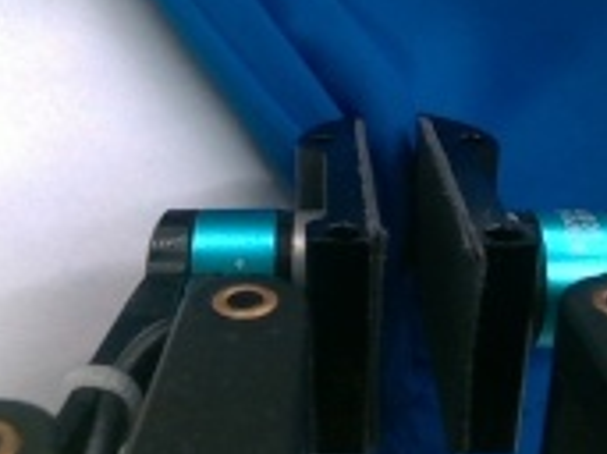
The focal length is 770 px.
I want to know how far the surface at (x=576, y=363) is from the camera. Close to 73 millimeters.
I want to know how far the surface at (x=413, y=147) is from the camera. Close to 115 millimeters.
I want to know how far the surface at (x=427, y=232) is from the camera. Close to 99 millimeters.
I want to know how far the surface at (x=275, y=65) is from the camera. Close to 114 millimeters.
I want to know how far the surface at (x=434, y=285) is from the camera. Close to 96 millimeters.
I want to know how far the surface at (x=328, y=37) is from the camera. Close to 122 millimeters.
